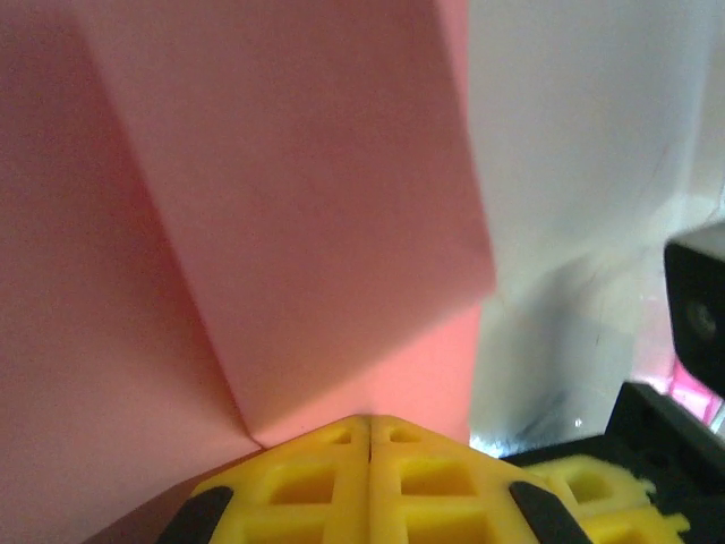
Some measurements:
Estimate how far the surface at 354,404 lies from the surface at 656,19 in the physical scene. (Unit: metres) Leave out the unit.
0.144

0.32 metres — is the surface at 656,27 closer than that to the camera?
yes

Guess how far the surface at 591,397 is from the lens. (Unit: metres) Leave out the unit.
0.190

